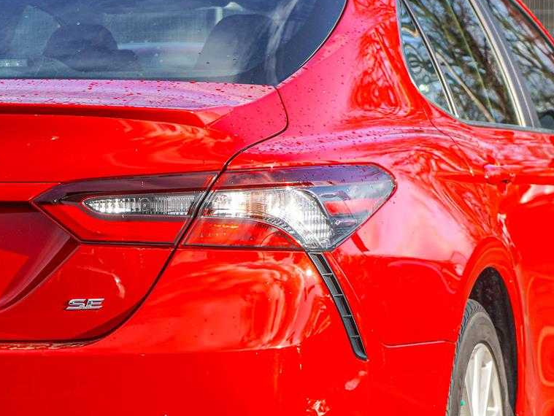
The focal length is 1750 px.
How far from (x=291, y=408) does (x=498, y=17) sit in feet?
7.13

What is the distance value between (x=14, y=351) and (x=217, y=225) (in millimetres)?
475

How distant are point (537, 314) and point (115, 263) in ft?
5.24

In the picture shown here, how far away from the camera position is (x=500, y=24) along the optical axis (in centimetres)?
530

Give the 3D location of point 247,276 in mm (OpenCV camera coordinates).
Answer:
(-59, 137, 3469)

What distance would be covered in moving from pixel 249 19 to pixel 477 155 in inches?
28.2

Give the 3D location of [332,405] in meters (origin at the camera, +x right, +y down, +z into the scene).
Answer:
(0.11, 0.40, 3.55)

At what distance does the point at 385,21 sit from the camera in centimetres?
425

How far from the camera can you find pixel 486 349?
14.1 feet

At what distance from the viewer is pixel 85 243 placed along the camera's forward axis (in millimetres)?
3474

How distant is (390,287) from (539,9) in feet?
75.7

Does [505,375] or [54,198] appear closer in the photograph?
[54,198]

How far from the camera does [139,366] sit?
3459 mm

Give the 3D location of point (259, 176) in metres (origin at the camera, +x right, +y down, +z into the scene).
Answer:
(-0.04, -0.06, 3.52)

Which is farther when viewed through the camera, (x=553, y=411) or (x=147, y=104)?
(x=553, y=411)

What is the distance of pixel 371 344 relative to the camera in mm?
3637

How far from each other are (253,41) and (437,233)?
0.60 m

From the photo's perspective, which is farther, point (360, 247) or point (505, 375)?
point (505, 375)

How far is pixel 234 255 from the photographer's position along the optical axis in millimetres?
3475

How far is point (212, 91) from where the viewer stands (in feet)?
12.2

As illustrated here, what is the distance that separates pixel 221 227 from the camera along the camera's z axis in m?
3.48
